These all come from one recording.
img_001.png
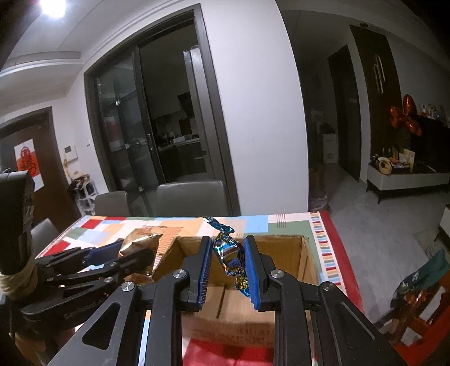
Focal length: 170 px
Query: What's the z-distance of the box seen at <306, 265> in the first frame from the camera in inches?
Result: roughly 9.0 inches
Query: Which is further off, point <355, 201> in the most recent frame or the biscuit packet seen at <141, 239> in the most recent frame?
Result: point <355, 201> in the most recent frame
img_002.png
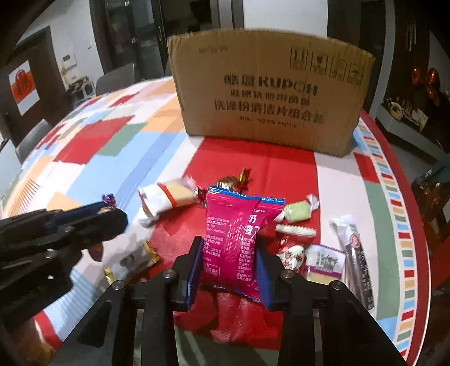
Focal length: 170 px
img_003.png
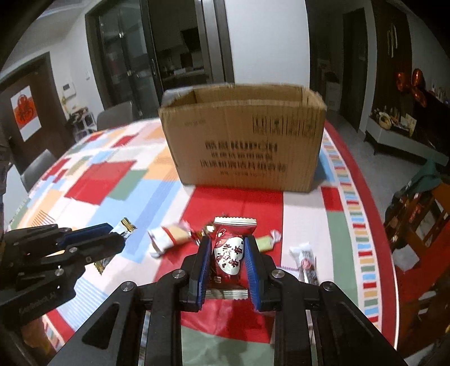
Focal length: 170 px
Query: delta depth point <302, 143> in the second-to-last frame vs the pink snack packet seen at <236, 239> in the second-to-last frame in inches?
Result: roughly 4.4 inches
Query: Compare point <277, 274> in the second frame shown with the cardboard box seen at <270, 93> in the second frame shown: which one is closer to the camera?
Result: point <277, 274> in the second frame shown
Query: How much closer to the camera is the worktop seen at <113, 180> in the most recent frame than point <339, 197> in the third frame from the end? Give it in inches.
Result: 59.3 inches
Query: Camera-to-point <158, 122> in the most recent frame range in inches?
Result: roughly 25.6 inches
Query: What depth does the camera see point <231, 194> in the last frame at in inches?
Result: roughly 11.6 inches
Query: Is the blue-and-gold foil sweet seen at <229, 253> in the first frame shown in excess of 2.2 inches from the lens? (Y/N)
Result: Y
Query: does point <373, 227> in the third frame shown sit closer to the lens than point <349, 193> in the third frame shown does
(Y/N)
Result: Y
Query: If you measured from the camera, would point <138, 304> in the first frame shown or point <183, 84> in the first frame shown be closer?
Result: point <138, 304> in the first frame shown
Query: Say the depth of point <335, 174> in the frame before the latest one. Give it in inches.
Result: roughly 7.3 inches
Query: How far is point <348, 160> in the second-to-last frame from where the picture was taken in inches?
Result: roughly 7.9 inches
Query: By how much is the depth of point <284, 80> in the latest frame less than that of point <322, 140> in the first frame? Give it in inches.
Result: 69.4 inches
